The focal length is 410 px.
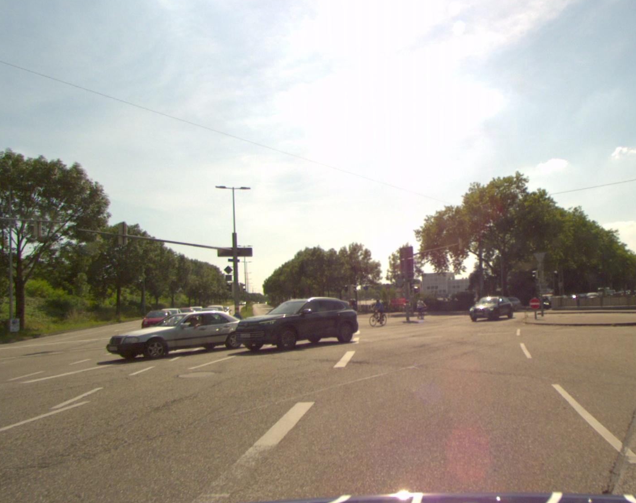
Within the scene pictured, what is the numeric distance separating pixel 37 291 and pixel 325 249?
32725mm

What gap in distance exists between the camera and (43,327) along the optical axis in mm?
38802

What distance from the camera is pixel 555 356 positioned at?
9.15 m

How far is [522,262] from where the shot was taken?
54.4 meters

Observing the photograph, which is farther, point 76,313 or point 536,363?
point 76,313

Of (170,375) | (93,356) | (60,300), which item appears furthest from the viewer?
(60,300)

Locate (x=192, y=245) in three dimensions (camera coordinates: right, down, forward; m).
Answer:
(-6.85, -0.27, 27.05)

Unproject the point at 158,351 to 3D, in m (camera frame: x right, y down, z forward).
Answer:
(-4.53, 3.07, 13.80)

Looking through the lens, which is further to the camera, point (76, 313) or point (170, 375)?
point (76, 313)

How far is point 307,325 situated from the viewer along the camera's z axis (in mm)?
13754

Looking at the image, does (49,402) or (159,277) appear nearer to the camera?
(49,402)

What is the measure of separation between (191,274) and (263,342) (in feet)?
246

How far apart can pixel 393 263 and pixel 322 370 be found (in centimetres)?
3967

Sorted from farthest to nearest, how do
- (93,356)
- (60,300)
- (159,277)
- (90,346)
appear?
1. (159,277)
2. (60,300)
3. (90,346)
4. (93,356)

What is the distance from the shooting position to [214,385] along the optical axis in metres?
8.38

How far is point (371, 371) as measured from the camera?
8549mm

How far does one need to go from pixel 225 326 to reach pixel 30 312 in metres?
36.2

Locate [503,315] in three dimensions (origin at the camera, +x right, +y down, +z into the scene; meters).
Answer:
(12.45, 4.20, 25.13)

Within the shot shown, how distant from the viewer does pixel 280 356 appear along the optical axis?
41.3 ft

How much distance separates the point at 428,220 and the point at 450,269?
7.38 metres

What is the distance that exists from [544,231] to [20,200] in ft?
158

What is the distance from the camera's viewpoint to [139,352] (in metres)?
13.4

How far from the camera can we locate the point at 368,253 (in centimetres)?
5809
